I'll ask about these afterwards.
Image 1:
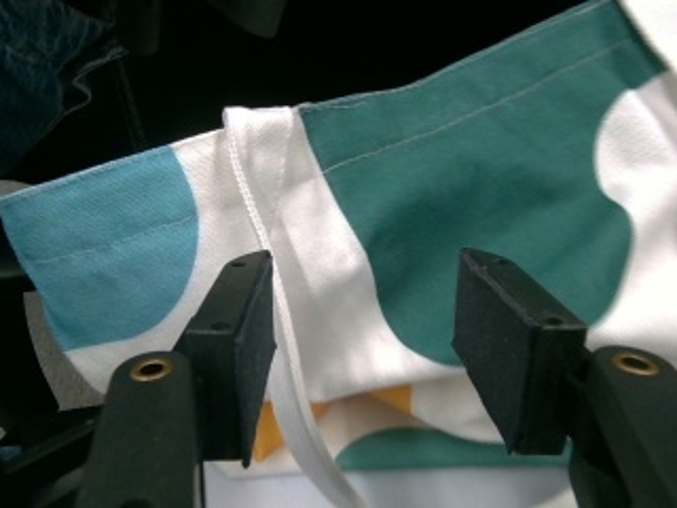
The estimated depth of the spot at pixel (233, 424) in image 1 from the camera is 7 centimetres.
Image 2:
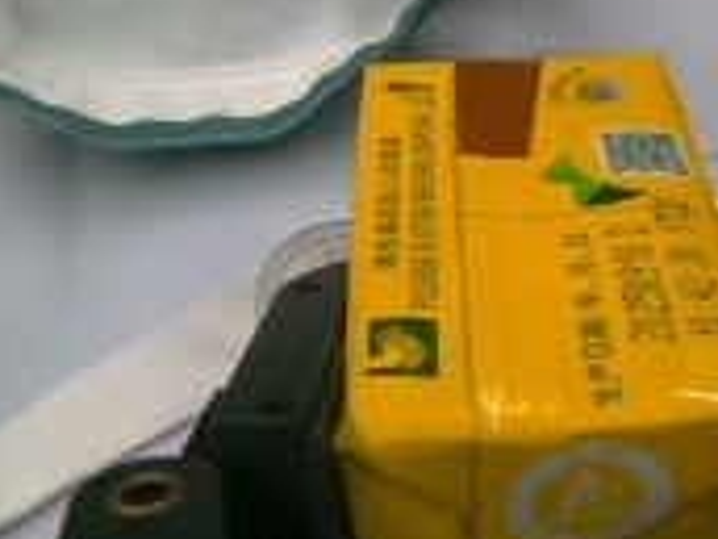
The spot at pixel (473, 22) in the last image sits 29 centimetres from the camera.
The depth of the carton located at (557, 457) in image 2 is 7 centimetres.
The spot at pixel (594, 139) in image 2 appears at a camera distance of 9 centimetres.
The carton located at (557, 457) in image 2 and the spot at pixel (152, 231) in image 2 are 20 centimetres apart.
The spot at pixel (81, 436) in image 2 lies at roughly 22 centimetres from the camera.
